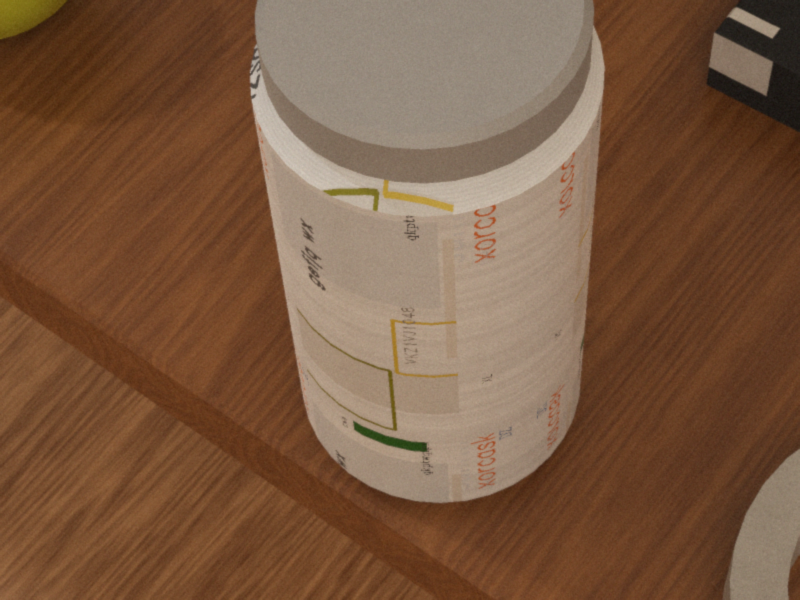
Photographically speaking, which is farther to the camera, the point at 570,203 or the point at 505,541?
the point at 505,541

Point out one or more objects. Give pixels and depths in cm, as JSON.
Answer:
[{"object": "jar", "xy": [433, 227], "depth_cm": 37.5}]

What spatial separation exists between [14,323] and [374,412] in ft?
3.594

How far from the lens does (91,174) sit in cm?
54.4

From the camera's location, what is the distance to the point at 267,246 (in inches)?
20.82

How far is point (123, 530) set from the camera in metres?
1.404

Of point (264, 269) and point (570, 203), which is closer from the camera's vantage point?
point (570, 203)

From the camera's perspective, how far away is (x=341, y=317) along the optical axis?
416 mm

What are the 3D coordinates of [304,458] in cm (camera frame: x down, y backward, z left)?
(4.1, -49.4, 2.4)

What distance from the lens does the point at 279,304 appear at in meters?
0.519

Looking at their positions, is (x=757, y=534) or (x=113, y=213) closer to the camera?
(x=757, y=534)

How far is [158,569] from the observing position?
1387mm

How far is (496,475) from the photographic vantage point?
0.472 metres

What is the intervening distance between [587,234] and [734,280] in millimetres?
110

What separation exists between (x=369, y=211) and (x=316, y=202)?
13mm

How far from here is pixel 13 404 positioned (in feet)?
4.801

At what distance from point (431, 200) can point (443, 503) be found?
13.5 cm

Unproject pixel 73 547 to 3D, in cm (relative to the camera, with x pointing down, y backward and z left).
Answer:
(18.0, -139.8, 23.7)
